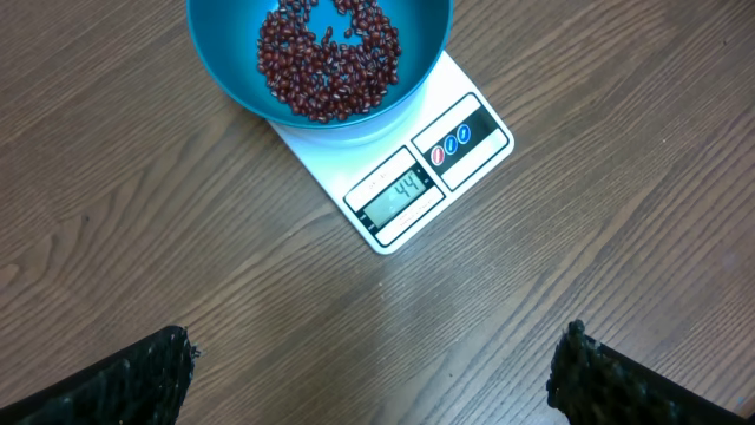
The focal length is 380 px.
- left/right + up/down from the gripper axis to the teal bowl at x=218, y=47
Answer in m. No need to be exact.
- 0.11 meters to the left, then 0.06 meters up
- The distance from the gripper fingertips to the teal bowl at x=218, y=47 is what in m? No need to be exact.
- 0.24 meters
